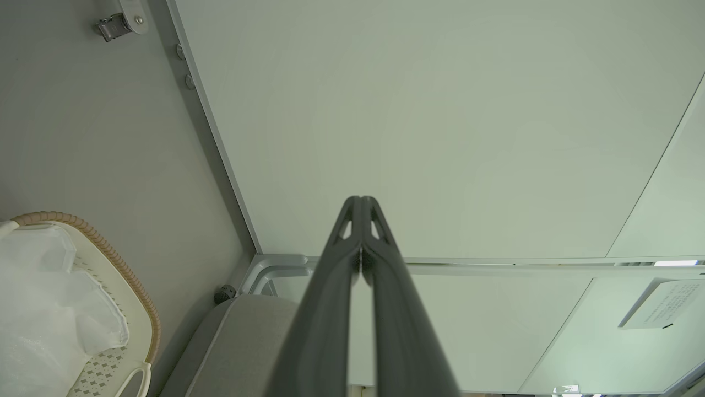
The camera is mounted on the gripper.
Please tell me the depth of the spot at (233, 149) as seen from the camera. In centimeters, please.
71.6

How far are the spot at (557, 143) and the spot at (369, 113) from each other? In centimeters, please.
44.1

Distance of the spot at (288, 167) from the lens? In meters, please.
0.736

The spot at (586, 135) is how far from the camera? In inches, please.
23.6

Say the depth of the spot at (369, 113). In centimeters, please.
63.2

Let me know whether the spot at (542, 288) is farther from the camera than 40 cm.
Yep

